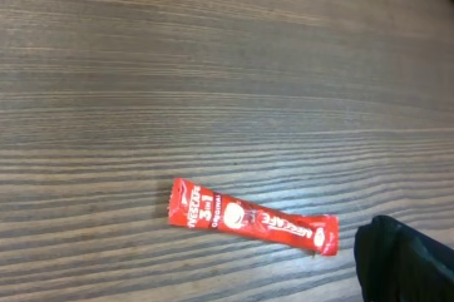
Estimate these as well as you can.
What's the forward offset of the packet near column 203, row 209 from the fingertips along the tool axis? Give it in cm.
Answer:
15.5 centimetres.
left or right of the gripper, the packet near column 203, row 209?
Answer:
Right.
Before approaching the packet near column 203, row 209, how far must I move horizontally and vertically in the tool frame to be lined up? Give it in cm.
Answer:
2.2 centimetres right, then 13.2 centimetres down.
